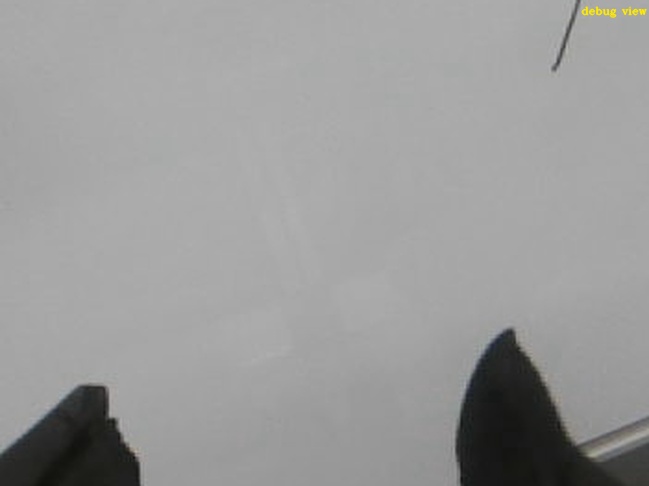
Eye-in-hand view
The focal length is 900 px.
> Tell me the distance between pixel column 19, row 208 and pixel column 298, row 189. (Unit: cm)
11.0 cm.
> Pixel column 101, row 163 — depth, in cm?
33.6 cm.
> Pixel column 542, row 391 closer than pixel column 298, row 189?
Yes.
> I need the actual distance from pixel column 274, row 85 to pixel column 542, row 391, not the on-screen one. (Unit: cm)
25.5 cm.
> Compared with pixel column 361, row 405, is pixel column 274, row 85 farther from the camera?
No.
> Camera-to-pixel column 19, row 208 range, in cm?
33.0 cm.
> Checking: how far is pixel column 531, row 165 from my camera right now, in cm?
41.4 cm.
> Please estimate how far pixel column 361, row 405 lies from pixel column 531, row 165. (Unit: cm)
13.7 cm.
